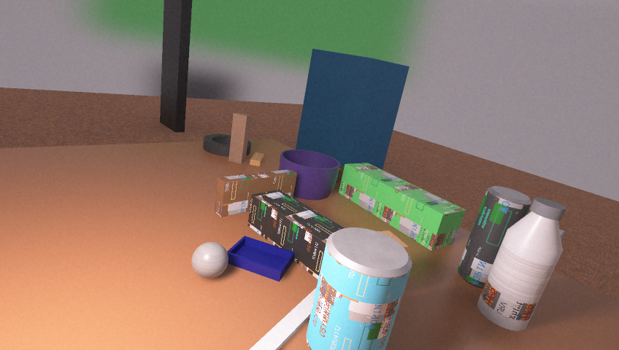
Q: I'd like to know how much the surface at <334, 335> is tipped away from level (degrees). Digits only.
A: 90
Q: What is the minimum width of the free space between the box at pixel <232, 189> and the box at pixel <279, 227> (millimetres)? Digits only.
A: 37
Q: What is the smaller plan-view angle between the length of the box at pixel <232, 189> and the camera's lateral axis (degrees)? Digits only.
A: 43
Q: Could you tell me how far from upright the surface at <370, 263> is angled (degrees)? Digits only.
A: 89
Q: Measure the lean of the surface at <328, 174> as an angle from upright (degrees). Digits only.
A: 1
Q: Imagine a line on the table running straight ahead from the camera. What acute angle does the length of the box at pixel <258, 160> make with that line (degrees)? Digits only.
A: 2
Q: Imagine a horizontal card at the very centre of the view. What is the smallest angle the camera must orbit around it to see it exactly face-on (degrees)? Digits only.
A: 71
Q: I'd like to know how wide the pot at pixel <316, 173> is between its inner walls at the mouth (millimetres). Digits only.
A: 112
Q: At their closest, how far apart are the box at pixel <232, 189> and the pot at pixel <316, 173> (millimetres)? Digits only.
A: 13
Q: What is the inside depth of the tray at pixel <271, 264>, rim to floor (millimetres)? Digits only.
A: 11
